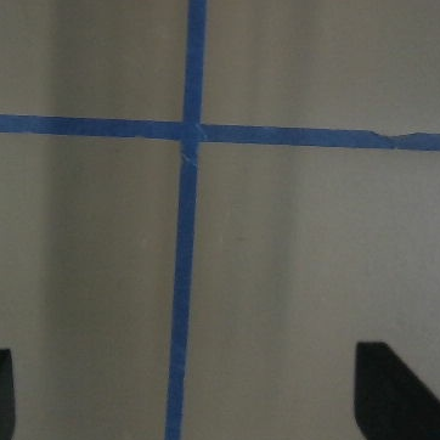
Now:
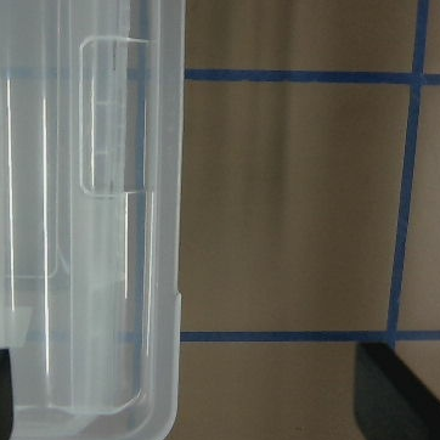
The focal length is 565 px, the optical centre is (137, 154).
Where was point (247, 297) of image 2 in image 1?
out of view
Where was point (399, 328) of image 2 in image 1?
out of view
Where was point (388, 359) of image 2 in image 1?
on the gripper
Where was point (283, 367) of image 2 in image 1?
out of view
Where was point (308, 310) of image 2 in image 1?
out of view
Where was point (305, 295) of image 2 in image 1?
out of view
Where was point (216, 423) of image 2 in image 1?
out of view
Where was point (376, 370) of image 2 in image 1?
on the gripper
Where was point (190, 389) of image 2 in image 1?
out of view
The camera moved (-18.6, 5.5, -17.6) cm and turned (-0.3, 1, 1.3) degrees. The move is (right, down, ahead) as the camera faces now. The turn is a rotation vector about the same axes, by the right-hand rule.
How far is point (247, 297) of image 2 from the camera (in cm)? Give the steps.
In image 1: out of view, so can't triangulate
Depth ≈ 51.9 cm
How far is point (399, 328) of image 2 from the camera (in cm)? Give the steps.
In image 1: out of view, so can't triangulate
Depth ≈ 53.1 cm
